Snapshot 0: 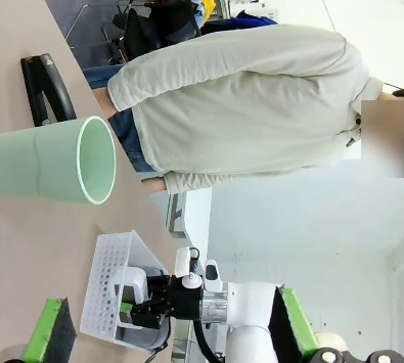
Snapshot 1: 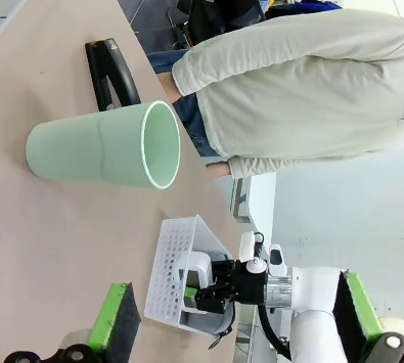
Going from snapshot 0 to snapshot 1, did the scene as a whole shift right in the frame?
yes
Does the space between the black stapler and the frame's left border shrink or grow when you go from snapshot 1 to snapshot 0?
shrink
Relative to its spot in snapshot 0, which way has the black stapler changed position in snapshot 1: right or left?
right
